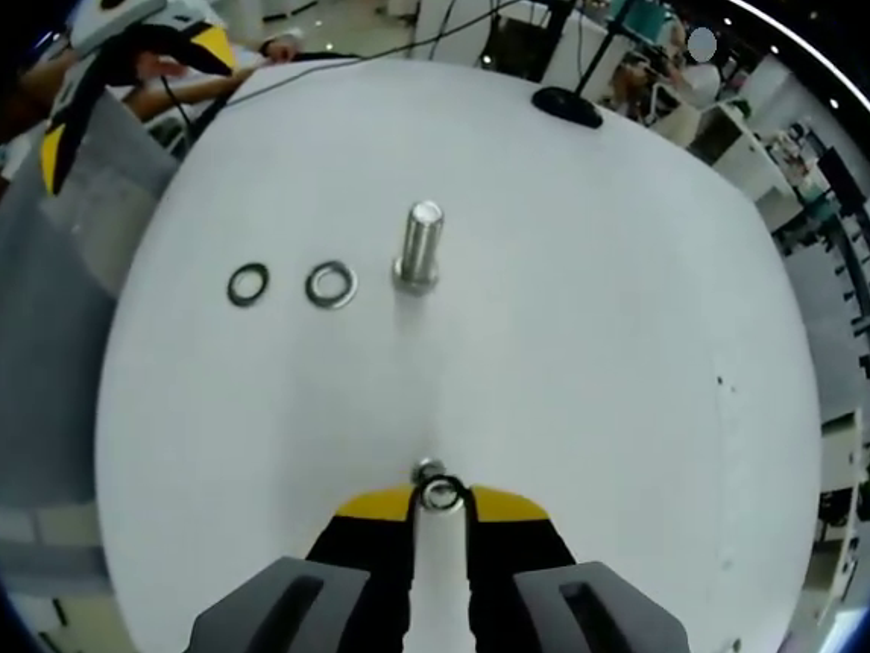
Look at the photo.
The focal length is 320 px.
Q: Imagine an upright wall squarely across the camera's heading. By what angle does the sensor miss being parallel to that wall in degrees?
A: 67°
